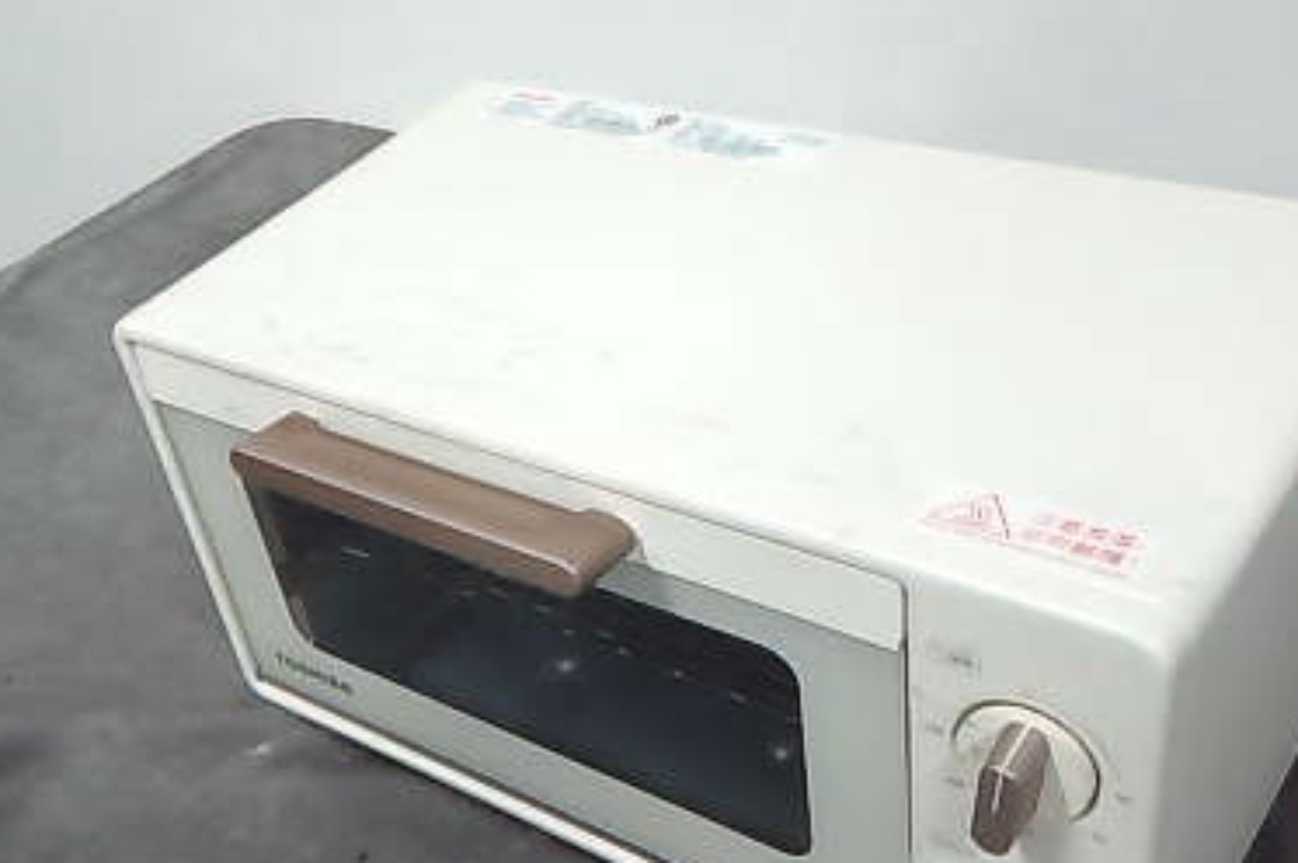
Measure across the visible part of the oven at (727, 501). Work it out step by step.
Actual size ≈ 27.1 cm
Endpoints: (566, 841), (898, 143)
Size in pixels = √((898 - 566)² + (841 - 143)²) = 773 px
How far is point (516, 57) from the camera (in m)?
1.010
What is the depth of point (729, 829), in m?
0.500
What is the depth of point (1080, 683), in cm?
36.4
